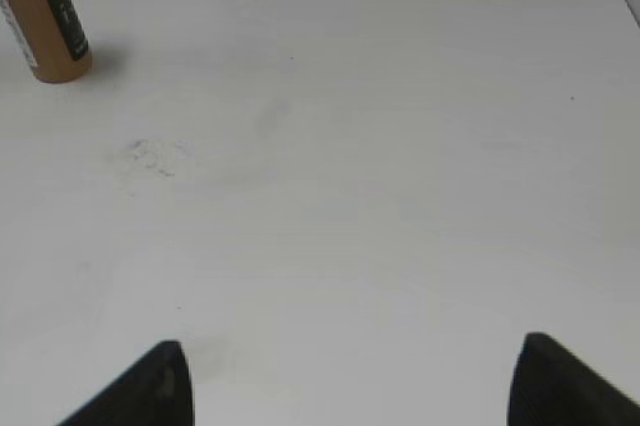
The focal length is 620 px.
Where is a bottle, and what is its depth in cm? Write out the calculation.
Position in the image: (36, 4)
Edge pixels: (16, 34), (73, 7)
Size in pixels = sqrt((73 - 16)^2 + (34 - 7)^2) = 63 px
Physical size: about 4.8 cm
Distance = focal length * physical size / size in pixels = 620 * 4.8 / 63 = 47.2 cm
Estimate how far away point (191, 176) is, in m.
0.456
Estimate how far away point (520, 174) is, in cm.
45.9
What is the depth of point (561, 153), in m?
0.472
